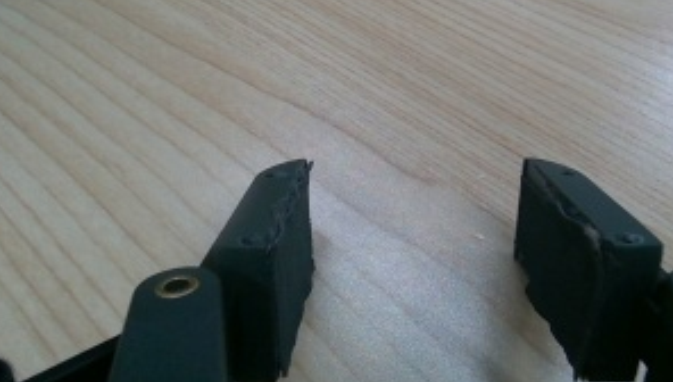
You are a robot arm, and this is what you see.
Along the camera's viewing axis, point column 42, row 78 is 14.5 centimetres out.
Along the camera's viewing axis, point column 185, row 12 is 15.4 centimetres out.
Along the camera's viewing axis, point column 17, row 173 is 12.9 centimetres out.
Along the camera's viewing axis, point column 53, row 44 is 15.1 centimetres out.
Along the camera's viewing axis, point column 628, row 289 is 6.4 centimetres out.
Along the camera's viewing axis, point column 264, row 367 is 7.0 centimetres out.
